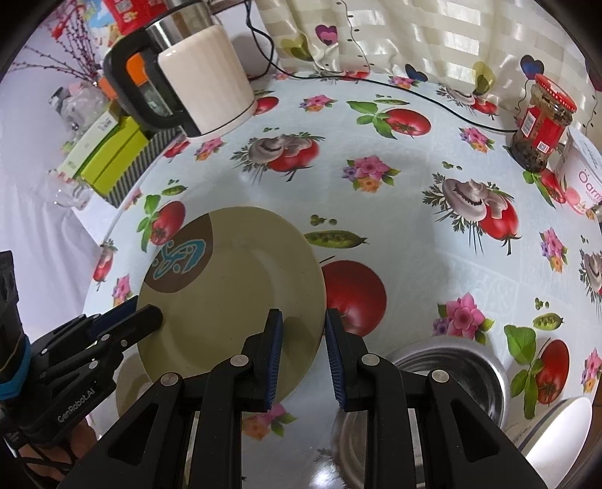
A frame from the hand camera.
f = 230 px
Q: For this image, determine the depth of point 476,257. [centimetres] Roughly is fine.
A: 17
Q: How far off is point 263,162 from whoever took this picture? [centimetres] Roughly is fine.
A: 27
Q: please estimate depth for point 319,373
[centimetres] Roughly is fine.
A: 16
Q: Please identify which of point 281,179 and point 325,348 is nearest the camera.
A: point 325,348
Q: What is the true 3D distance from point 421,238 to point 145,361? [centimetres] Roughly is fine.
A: 25
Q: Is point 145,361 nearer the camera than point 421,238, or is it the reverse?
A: point 145,361
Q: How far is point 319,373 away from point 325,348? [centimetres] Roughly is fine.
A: 2
